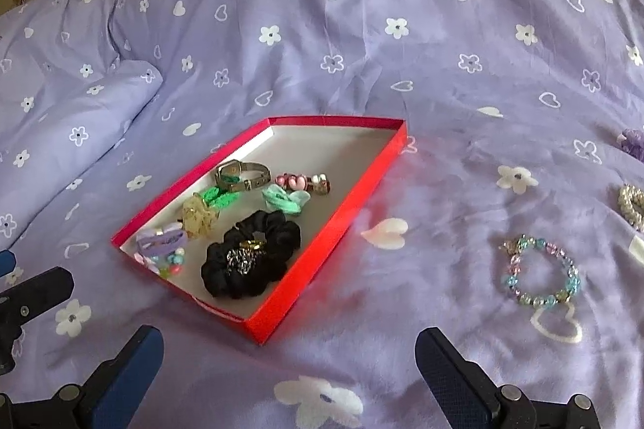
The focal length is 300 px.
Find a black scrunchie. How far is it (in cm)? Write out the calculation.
Pixel: (221, 279)
Edge pixels: (208, 291), (294, 222)
Apparent size = sqrt((294 - 208)^2 + (291 - 222)^2) = 110 px
Real size: about 8.3 cm
Distance from the camera = focal length * real size / apparent size = 300 * 8.3 / 110 = 22.6 cm
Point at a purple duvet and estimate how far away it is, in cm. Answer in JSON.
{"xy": [517, 57], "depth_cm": 32.7}
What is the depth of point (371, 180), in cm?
25.5
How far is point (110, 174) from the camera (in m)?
0.485
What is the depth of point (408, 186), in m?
0.259
